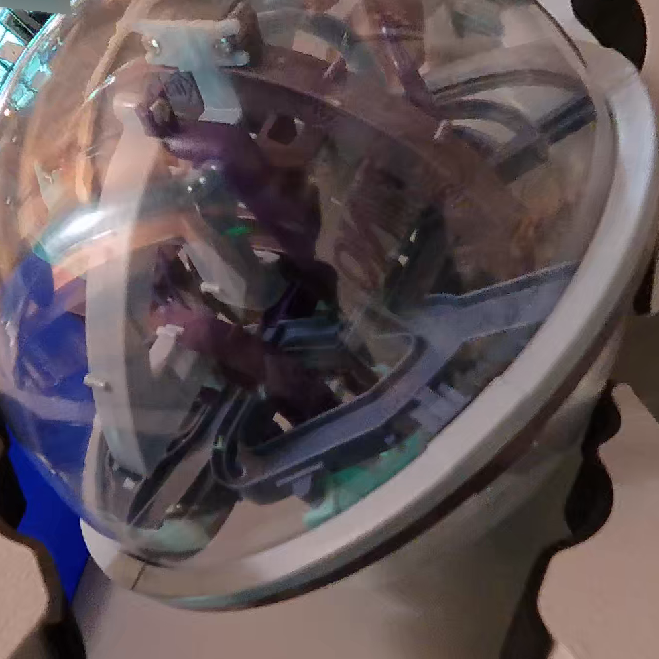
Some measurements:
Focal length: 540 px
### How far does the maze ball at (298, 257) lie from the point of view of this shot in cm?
9.1 centimetres

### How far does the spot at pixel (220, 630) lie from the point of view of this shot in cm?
20.5 centimetres

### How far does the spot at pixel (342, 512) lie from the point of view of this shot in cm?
8.0 centimetres

